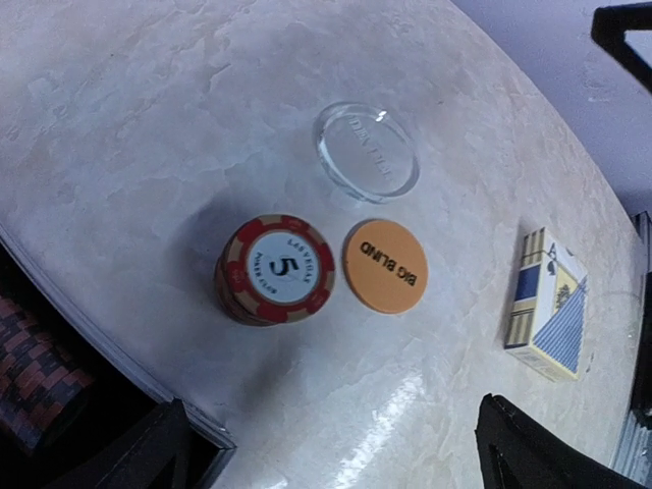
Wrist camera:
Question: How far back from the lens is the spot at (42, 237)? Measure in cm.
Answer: Around 12 centimetres

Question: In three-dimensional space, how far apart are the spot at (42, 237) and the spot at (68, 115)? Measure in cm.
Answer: Around 7 centimetres

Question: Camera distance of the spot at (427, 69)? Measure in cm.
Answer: Around 26 centimetres

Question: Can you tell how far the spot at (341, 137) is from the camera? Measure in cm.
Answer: Around 19 centimetres

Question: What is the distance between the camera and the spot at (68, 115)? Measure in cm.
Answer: Around 14 centimetres

